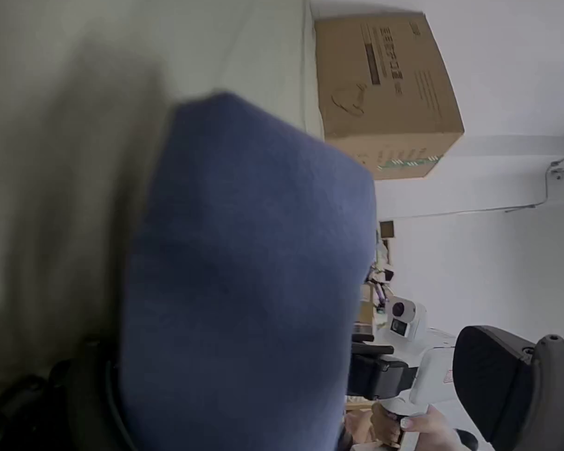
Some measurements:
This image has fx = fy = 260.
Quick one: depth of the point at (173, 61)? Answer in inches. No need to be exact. approximately 3 in
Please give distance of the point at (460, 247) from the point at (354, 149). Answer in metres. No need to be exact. approximately 3.05 m
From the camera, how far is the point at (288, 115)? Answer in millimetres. approximately 294 mm
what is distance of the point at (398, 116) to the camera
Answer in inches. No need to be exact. approximately 30 in
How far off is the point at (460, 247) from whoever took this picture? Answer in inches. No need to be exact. approximately 117 in
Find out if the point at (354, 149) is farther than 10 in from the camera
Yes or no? yes
